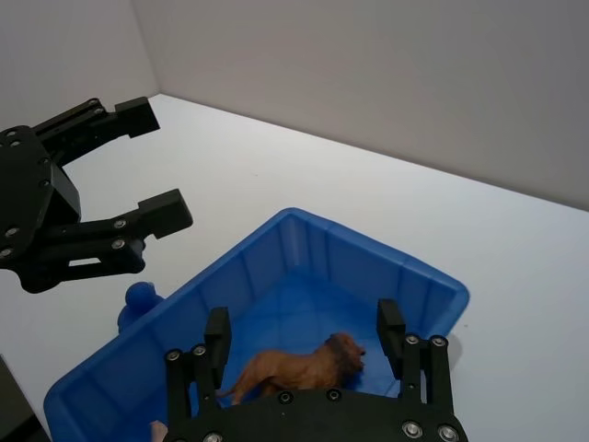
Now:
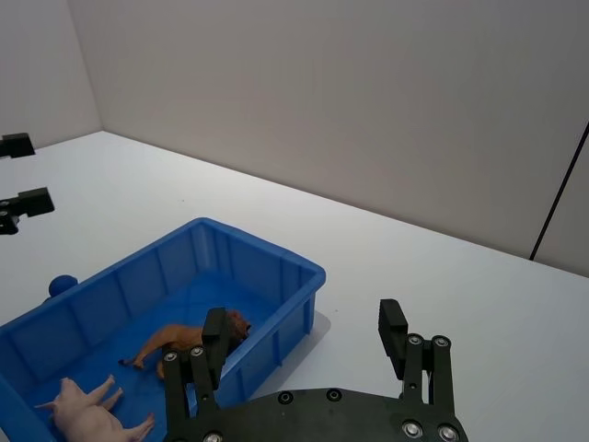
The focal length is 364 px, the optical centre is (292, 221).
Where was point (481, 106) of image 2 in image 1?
out of view
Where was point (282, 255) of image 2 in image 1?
[403, 263]
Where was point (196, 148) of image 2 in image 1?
[264, 110]
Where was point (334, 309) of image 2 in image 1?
[464, 325]
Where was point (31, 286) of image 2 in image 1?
[107, 285]
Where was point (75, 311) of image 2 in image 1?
[156, 336]
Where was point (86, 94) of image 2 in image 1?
[142, 55]
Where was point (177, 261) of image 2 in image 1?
[264, 262]
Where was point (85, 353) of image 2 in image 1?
hidden
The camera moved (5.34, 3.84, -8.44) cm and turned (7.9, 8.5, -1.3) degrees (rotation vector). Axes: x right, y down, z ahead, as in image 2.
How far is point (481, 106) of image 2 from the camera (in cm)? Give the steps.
Same point in image 1: out of view, so can't triangulate
Depth by eye ≈ 42.9 cm
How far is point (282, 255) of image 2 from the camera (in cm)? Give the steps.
Same point in image 1: (403, 263)
Lens distortion: small
Without the rotation = (403, 263) rotated by (-7.9, -8.5, 1.3) degrees = (347, 315)
Disparity in x = 347 - 282 = 65 px
Pixels from centre = 347 - 292 = 55 px
Depth = (focal length × move right - pixels from centre × move ahead) / disparity = (364 × 5.34 - 55 × (-8.44)) / 65 = (1943.76 - (-464.2)) / 65 = 2407.96 / 65 = 37.0 cm
